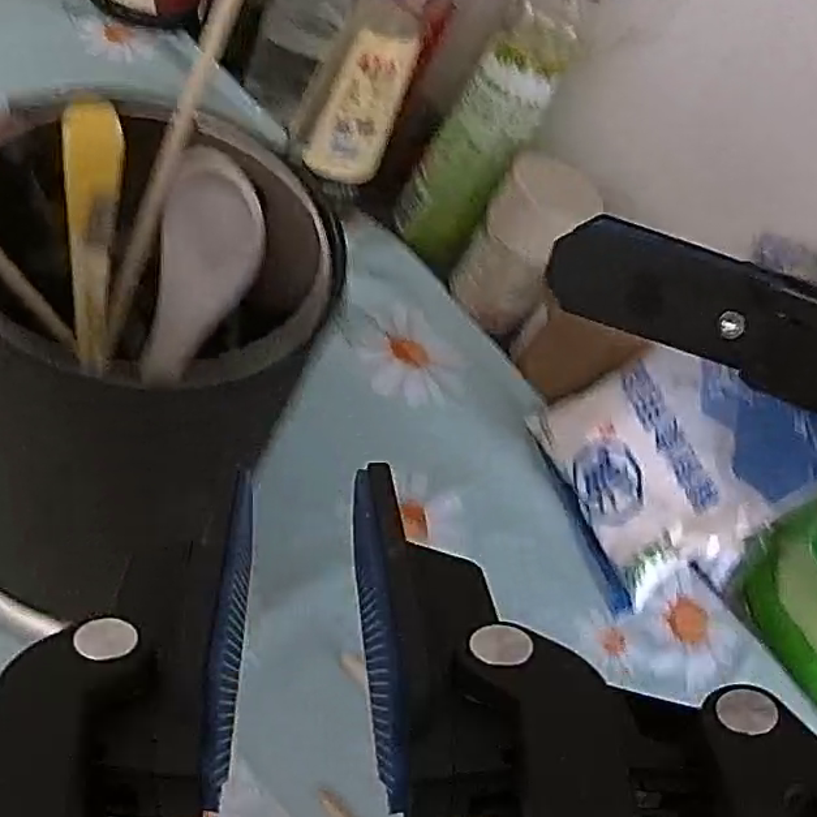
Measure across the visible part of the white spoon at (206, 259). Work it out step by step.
Real size ≈ 3.0 cm
Opposite edges: (160, 255), (261, 265)
Size in pixels = √((261 − 160)² + (265 − 255)²) = 101 px
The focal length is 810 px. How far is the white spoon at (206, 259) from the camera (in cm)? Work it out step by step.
Distance from the camera = focal length × real size ÷ size in pixels = 810 × 3.0 ÷ 101 = 24.1 cm
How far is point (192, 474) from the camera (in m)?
0.19
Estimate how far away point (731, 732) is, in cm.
6.2
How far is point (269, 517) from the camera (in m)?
0.33
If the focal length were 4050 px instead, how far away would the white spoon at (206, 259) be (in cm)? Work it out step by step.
Distance from the camera = focal length × real size ÷ size in pixels = 4050 × 3.0 ÷ 101 = 120.3 cm
